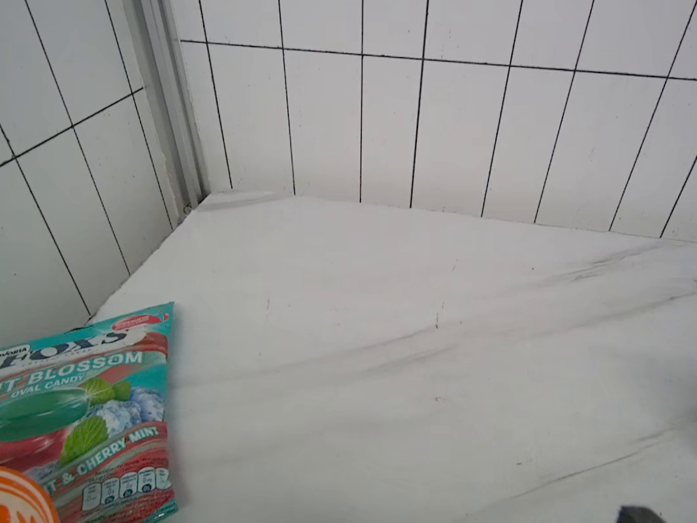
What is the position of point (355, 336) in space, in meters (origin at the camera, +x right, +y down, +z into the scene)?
(0.006, 0.052, 0.315)

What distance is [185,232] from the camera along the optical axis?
42.5cm

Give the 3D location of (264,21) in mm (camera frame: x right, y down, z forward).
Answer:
(-77, -207, 430)

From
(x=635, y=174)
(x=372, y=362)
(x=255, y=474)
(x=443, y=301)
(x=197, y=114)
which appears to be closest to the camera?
(x=255, y=474)

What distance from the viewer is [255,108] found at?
0.473 m

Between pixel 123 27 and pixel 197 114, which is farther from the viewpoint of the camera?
pixel 197 114

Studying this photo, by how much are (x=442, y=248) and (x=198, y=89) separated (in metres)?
0.298

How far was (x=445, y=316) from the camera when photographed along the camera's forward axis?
329mm

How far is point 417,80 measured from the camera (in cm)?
42.2

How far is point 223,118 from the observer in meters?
0.487

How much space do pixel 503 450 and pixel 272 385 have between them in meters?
0.145

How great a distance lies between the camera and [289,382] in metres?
0.283

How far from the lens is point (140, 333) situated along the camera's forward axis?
30.7 cm

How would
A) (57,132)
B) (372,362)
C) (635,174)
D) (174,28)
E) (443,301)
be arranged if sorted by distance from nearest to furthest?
(372,362) → (443,301) → (57,132) → (635,174) → (174,28)

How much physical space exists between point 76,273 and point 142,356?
15.8 centimetres

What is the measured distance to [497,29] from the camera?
0.386 m

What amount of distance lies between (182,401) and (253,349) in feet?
0.181

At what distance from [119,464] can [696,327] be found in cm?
39.4

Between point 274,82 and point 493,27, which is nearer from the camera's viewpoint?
point 493,27

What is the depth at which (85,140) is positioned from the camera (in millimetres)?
395

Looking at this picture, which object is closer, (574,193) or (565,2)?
(565,2)

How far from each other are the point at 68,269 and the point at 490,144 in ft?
1.306

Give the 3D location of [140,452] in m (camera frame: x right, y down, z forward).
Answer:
(-0.110, 0.095, 0.233)
